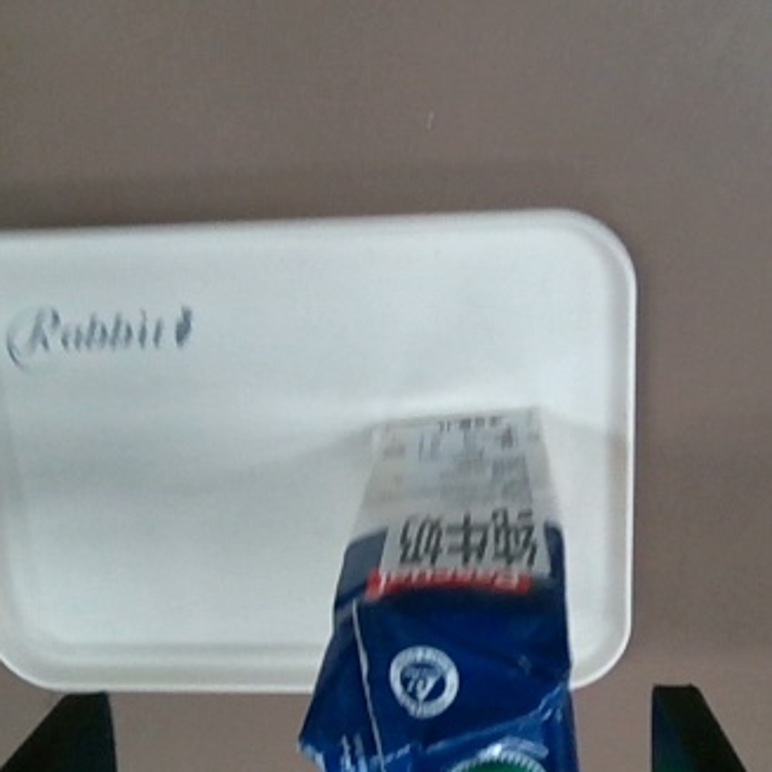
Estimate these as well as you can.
Query: Locate the tray with one point.
Result: x=203, y=511
